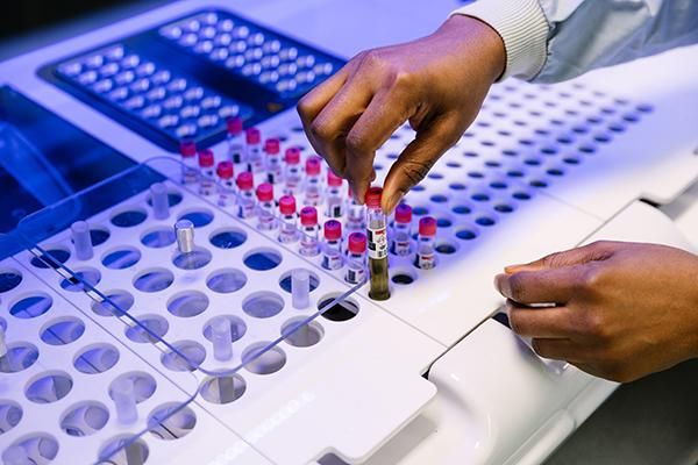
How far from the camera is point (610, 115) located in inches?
39.7

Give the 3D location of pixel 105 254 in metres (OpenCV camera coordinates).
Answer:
(-0.23, 0.02, 0.77)

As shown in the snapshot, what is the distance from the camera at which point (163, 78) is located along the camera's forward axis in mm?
1027

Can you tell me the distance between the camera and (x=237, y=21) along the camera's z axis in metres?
1.16

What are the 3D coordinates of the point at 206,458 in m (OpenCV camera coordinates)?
(-0.10, 0.16, 0.59)

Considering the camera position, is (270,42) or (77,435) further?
(270,42)

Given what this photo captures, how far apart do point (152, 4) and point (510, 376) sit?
0.77 meters

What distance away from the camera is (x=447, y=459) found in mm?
638

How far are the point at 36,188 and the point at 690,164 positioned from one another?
0.72m

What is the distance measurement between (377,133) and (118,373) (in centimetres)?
29

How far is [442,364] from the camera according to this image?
67 cm

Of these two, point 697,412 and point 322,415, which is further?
point 697,412

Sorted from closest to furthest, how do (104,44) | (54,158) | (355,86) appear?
(355,86)
(54,158)
(104,44)

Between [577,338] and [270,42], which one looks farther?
[270,42]

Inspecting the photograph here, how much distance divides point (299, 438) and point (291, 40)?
2.18 feet

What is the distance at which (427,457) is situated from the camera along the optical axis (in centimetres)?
64

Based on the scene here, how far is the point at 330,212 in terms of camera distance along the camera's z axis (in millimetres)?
828

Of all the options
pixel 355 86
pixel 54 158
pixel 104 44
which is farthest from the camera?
pixel 104 44

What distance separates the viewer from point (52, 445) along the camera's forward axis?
61 cm

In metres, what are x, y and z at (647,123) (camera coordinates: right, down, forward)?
(0.36, -0.13, 0.99)

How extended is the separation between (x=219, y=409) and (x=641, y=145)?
59 centimetres

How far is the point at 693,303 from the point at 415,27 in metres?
0.63

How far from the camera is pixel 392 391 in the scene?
2.11ft
